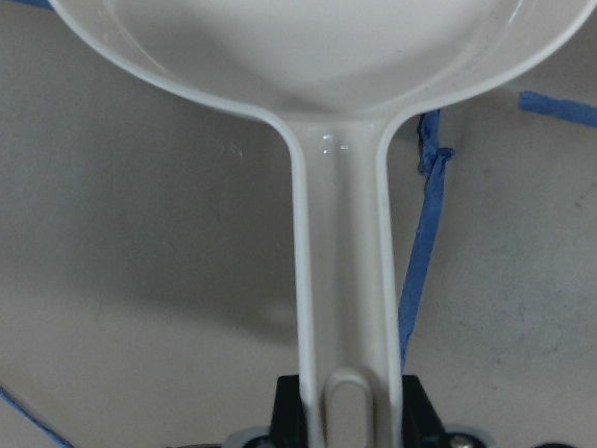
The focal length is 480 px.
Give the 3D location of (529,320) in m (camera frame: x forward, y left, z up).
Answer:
(0.247, -0.120, -0.050)

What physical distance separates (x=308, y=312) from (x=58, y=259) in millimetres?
151

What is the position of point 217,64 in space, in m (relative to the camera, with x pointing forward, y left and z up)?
(0.208, 0.034, 0.068)

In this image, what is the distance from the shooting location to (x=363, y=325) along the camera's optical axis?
153 mm

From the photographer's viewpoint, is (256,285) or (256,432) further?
(256,285)

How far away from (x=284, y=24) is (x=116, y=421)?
8.32 inches

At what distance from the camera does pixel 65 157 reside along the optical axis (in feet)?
0.770

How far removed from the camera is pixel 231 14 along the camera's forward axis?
21.2 centimetres

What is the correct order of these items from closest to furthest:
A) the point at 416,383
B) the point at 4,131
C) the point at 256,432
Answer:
the point at 256,432 < the point at 416,383 < the point at 4,131

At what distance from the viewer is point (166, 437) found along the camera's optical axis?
0.819ft

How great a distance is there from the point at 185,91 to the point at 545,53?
12.8 centimetres

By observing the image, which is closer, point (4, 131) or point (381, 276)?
point (381, 276)

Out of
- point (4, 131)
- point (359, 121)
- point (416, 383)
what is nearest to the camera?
point (416, 383)

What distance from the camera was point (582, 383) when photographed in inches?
9.90

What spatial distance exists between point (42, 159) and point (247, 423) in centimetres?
16.6

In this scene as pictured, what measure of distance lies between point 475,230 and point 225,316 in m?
0.133

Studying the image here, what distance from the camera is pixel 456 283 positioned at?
245 mm

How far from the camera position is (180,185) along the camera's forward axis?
237 millimetres

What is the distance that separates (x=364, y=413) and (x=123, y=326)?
0.145 meters

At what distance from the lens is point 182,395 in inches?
9.75

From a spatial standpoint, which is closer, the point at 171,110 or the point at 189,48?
the point at 189,48

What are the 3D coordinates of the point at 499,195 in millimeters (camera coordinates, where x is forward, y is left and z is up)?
(241, -101, 14)

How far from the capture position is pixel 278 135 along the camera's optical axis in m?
0.236
